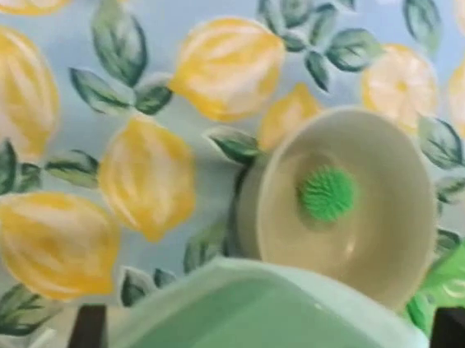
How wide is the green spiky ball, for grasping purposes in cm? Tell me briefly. Close to 4.1 cm.
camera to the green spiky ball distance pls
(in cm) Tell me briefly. Roughly 43.3 cm from the viewpoint.
